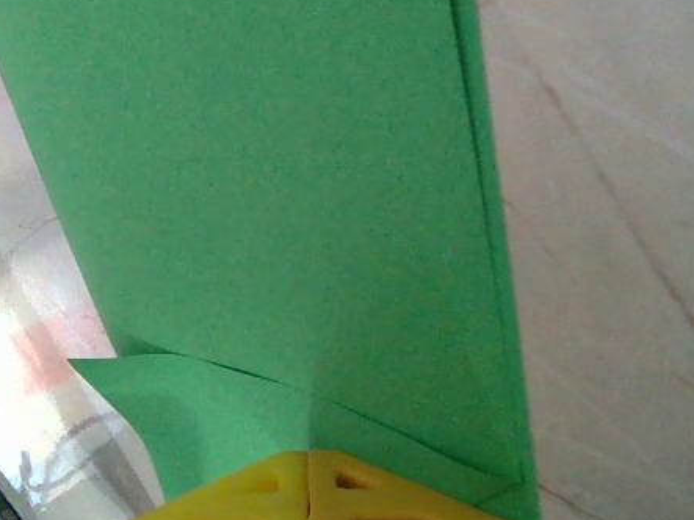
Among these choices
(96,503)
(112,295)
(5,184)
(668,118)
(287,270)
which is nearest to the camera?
(668,118)

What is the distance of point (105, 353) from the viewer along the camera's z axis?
0.147m

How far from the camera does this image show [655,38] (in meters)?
0.042

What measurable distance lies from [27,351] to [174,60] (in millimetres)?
168

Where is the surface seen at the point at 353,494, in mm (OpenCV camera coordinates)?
(1, 29, 76)

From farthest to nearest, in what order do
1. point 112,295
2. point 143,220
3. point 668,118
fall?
point 112,295 → point 143,220 → point 668,118

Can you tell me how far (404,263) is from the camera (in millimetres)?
64

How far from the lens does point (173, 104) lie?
0.264ft

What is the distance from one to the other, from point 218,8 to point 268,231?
0.027m

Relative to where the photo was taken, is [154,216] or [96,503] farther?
[96,503]

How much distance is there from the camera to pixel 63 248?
0.458 ft

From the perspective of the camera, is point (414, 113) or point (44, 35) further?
point (44, 35)

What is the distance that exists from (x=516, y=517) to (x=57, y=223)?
0.114m

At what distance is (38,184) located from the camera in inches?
5.33

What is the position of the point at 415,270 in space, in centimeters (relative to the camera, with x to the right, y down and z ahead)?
(0.7, 0.1, 6.3)

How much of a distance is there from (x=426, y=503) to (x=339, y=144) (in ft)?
0.142

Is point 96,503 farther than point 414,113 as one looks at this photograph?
Yes

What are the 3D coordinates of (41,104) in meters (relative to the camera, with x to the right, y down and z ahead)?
(-0.056, -0.029, 0.109)

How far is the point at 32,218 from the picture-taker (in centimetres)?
14.7

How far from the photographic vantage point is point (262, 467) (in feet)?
0.273

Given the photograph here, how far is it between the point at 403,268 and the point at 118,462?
14.7cm

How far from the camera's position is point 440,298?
0.063 metres
